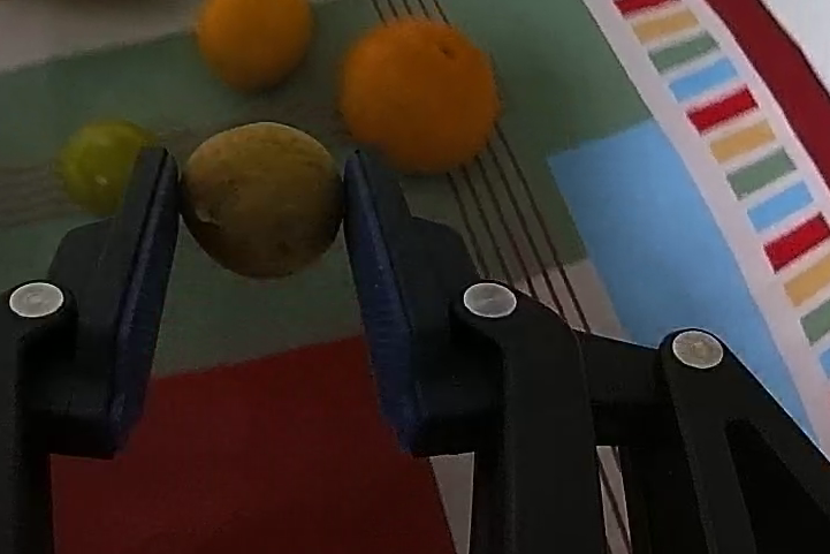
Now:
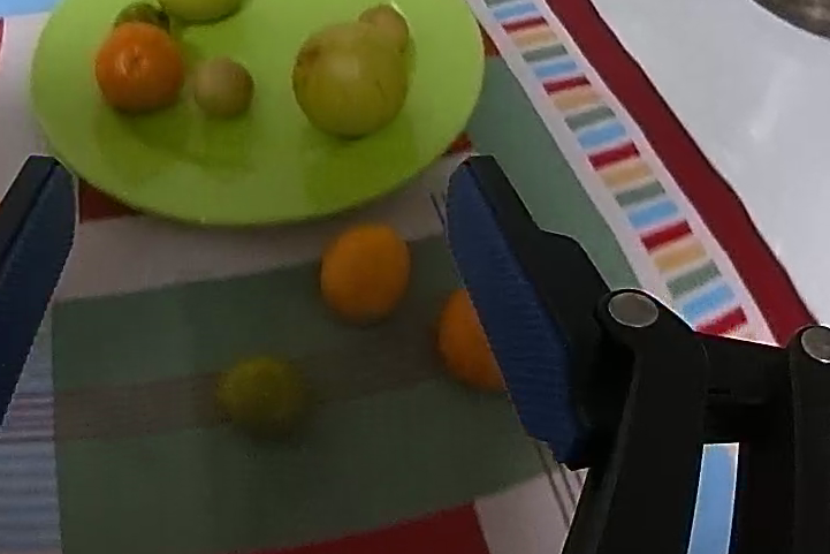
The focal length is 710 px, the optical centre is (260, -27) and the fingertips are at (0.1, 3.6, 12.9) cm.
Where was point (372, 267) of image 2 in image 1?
[258, 11]
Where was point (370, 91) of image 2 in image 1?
out of view
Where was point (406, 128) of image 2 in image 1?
out of view
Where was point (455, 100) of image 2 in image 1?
out of view
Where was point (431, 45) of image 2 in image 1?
out of view
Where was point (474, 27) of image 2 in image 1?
out of view
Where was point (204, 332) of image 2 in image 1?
[73, 107]
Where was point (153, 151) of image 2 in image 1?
out of view
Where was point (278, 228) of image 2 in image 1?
out of view
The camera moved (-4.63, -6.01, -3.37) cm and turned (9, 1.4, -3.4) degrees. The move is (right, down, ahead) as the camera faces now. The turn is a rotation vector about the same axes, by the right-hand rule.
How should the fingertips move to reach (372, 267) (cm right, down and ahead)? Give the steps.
Same point in image 1: (258, 11)
Lens distortion: too large to triangulate
Depth ≈ 22.9 cm
Right of the camera ≈ 3.9 cm
Down from the camera ≈ 10.2 cm
Offset = (right, down, depth) − fingertips = (3.9, 10.2, 22.9) − (0.1, 3.6, 12.9) = (3.8, 6.6, 10.0) cm
Would the fingertips close on that exact spot? no
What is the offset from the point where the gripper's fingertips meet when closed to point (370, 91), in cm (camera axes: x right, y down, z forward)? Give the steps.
Same point in image 1: out of view, so can't triangulate
Depth ≈ 28.3 cm
Right of the camera ≈ 4.5 cm
Down from the camera ≈ 4.8 cm
Offset = (right, down, depth) − fingertips = (4.5, 4.8, 28.3) − (0.1, 3.6, 12.9) = (4.4, 1.2, 15.4) cm
Would the fingertips close on that exact spot? no
